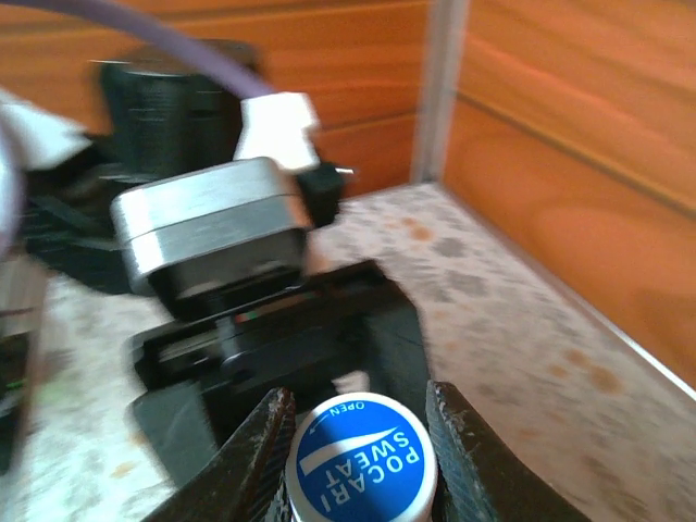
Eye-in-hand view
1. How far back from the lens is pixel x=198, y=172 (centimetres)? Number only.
10.4
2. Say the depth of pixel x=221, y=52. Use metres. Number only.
0.172
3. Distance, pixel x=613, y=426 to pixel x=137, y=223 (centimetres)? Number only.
54.9
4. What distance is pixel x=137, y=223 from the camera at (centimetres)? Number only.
9.6
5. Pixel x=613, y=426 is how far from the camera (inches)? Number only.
18.7
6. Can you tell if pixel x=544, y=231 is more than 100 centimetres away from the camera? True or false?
False
